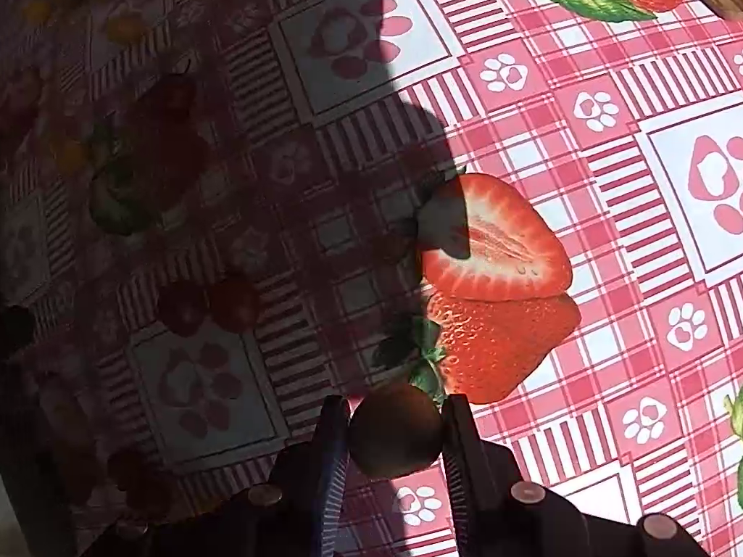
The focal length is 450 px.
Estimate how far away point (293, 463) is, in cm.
8.8
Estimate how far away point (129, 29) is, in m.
0.23
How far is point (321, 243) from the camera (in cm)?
19.5
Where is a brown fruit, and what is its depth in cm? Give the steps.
Position in the image: (393, 432)
Endpoints: (382, 385), (405, 476)
Span in the image = √((405 − 382)² + (476 − 385)²) = 94 px
Actual span ≈ 2.5 cm
Distance from the camera = focal length × actual span / span in the image = 450 × 2.5 / 94 = 12.0 cm
